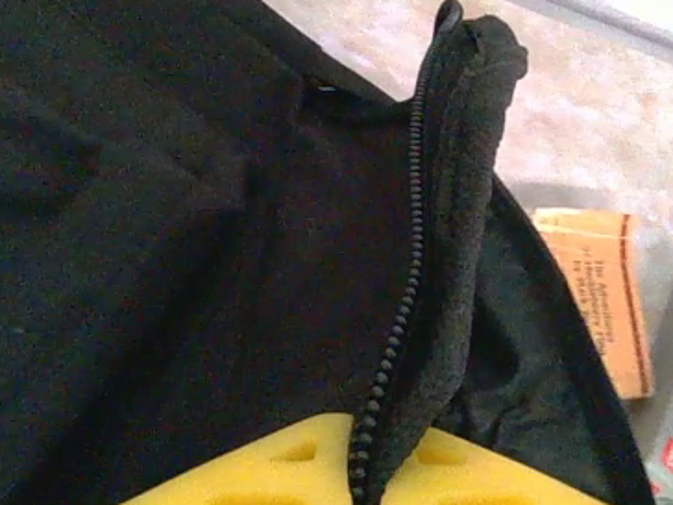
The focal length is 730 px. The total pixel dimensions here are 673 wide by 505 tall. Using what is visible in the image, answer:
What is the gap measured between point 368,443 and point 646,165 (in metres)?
0.472

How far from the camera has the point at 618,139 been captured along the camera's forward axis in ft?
1.616

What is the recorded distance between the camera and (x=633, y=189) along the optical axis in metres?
0.483

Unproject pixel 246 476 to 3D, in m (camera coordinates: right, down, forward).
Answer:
(-0.009, 0.023, 0.077)

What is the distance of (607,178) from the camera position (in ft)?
1.559

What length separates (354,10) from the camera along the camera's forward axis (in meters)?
0.428

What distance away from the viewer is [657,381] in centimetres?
41.3

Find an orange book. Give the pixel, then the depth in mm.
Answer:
(605, 298), 410 mm

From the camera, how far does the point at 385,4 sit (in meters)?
0.441

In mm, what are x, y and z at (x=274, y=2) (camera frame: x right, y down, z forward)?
(-35, -142, 405)

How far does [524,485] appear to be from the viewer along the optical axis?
75 mm

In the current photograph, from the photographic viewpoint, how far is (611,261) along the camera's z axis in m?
0.416
